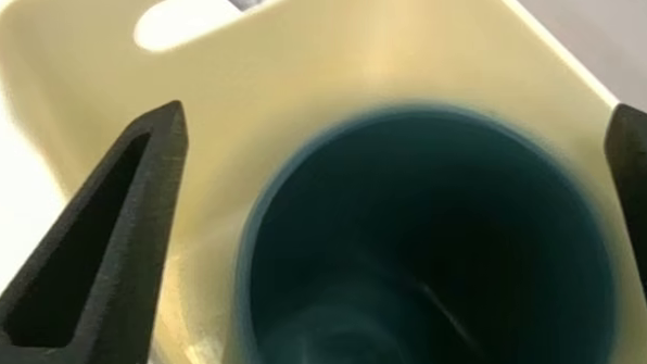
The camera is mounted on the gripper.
- Depth estimate for pixel (12, 192), please. Measure in millimeters. Leave out the unit.
= 265
- Depth estimate for pixel (563, 1), please. Measure in millimeters. Leave out the unit.
= 188
- Depth estimate for pixel (582, 53), please. Measure in millimeters. Leave out the unit.
= 191
